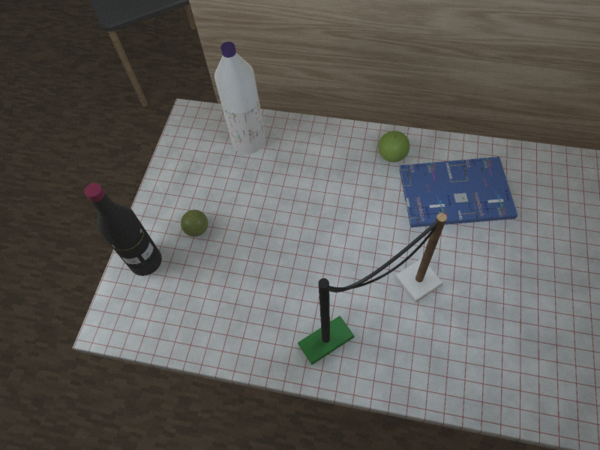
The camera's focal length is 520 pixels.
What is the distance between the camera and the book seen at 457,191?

123 cm

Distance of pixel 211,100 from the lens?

243 cm

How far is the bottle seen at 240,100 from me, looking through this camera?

116 cm

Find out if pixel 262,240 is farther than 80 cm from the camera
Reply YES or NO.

YES

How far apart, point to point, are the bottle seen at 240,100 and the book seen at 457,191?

54 cm

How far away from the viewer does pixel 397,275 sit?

113 cm

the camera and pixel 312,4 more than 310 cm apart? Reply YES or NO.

NO

